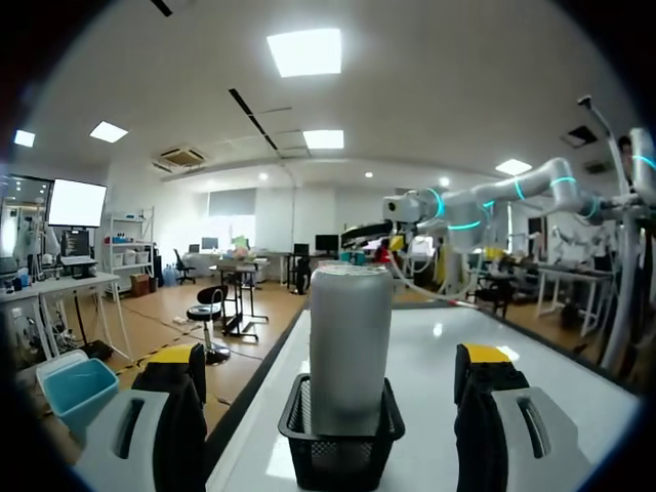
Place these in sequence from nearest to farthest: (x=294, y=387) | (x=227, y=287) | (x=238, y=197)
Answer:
1. (x=294, y=387)
2. (x=227, y=287)
3. (x=238, y=197)

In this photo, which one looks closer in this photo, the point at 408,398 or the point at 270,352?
the point at 408,398

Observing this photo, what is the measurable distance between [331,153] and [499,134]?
291.6cm

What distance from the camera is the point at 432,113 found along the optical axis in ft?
6.909

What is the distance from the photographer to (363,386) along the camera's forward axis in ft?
0.352

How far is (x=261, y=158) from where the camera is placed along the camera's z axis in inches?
148.81

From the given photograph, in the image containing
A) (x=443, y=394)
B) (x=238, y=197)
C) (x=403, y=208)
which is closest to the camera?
(x=443, y=394)

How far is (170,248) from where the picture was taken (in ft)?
13.799

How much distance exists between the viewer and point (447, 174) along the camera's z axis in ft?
13.068

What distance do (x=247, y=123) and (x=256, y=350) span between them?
2.812 meters

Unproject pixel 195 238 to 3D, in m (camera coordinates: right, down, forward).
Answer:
(-3.718, -0.414, 5.006)

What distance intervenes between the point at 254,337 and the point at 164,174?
173.26 inches

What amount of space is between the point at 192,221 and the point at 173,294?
8.102 feet

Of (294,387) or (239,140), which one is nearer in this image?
(294,387)

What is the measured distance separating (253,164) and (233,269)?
2707mm

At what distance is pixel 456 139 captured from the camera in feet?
8.662

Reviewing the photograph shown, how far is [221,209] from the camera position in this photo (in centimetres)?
489.4

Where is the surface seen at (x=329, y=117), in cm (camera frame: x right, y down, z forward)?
(-4.8, -180.4, 246.8)

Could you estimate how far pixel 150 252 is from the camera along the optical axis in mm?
3395

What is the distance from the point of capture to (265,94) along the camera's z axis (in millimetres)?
1854

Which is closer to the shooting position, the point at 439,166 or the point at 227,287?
the point at 227,287

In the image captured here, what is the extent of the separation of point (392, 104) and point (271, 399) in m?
2.803

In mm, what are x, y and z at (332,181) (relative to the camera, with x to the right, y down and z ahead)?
(-13, -1710, 4986)
